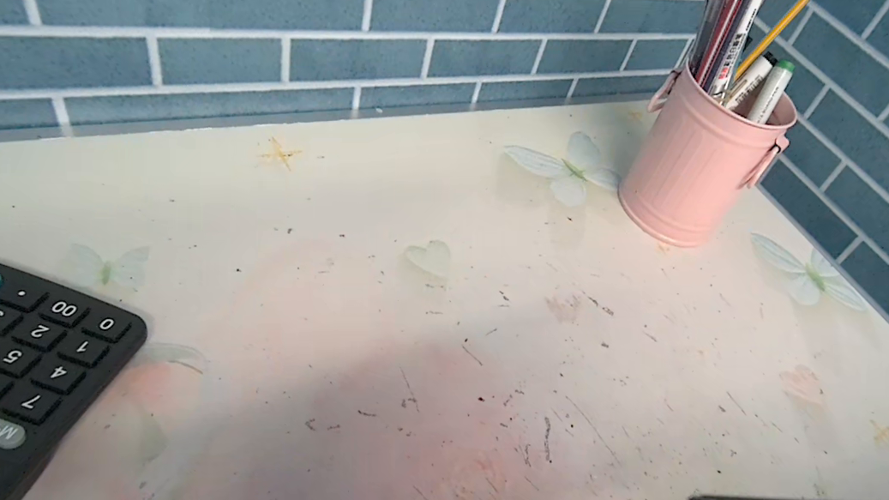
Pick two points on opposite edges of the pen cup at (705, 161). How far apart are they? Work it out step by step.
Physical size ≈ 11.2 cm
Opposite edges: (675, 245), (724, 108)
Size in pixels = √((724 - 675)² + (245 - 108)²) = 145 px
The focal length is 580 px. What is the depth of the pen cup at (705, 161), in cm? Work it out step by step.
Distance = focal length × physical size / size in pixels = 580 × 11.2 / 145 = 44.8 cm
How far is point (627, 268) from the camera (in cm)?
45.6
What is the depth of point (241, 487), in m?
0.274
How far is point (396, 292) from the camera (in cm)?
37.2
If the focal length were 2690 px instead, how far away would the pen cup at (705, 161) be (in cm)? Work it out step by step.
Distance = focal length × physical size / size in pixels = 2690 × 11.2 / 145 = 207.8 cm
